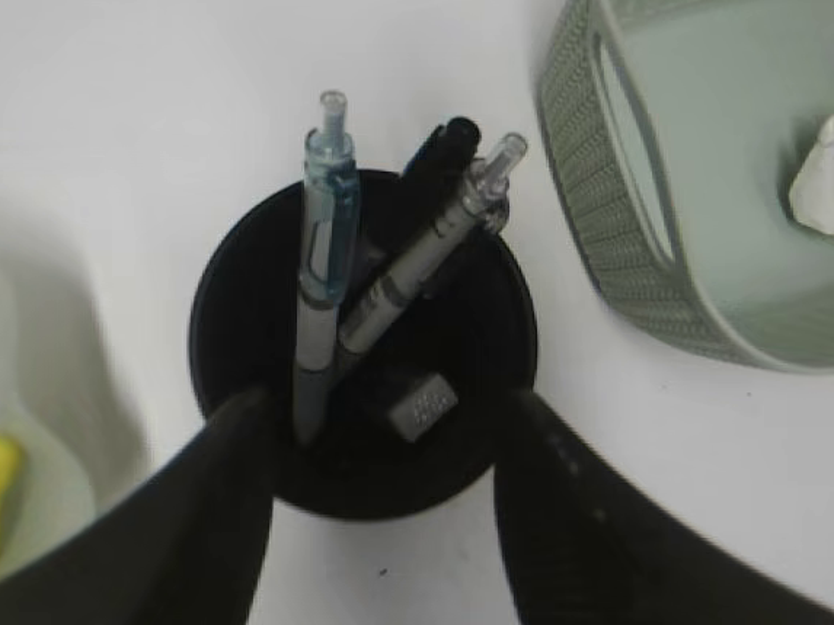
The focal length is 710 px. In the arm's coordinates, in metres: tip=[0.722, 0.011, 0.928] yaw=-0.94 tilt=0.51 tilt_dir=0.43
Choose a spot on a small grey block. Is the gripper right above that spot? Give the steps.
Small grey block: pixel (421, 406)
Spot straight below the gripper: (347, 412)
Error right in the picture ≈ 0.017 m
Error up in the picture ≈ 0.003 m
Picture right, in the arm's axes = (cos(yaw), sin(yaw)) = (cos(-0.94), sin(-0.94)) = (0.590, -0.808)
Picture up, in the arm's axes = (-sin(yaw), cos(yaw)) = (0.808, 0.590)
Move = error right × picture right + error up × picture up = 0.017 × (0.590, -0.808) + 0.003 × (0.808, 0.590) = (0.012, -0.012) m
Target = tip + move = (0.722, 0.011) + (0.012, -0.012) = (0.734, -0.001) m
Length of the move = √(0.012² + (-0.012)²) = 0.017 m
Lined up (within 0.02 m)? 0.017 < 0.02, so yes
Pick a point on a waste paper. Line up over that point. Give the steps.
Waste paper: pixel (817, 178)
Spot straight below the gripper: (347, 412)
Error right in the picture ≈ 0.184 m
Error up in the picture ≈ 0.085 m
Picture right, in the arm's axes = (cos(yaw), sin(yaw)) = (cos(-0.94), sin(-0.94)) = (0.590, -0.808)
Picture up, in the arm's axes = (-sin(yaw), cos(yaw)) = (0.808, 0.590)
Move = error right × picture right + error up × picture up = 0.184 × (0.590, -0.808) + 0.085 × (0.808, 0.590) = (0.177, -0.099) m
Target = tip + move = (0.722, 0.011) + (0.177, -0.099) = (0.899, -0.088) m
Length of the move = √(0.177² + (-0.099)²) = 0.203 m
Lined up already (within 0.02 m)? 0.203 ≥ 0.02, so no
